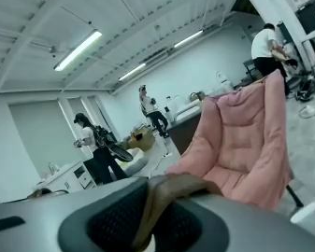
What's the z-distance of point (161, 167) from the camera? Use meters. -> ~2.488 m
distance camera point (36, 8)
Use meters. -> ~1.053 m
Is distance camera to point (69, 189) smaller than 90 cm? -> No
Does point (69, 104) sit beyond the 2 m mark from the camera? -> Yes
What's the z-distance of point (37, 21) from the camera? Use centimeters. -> ~114.0 cm
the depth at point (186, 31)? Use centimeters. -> ~400.9 cm
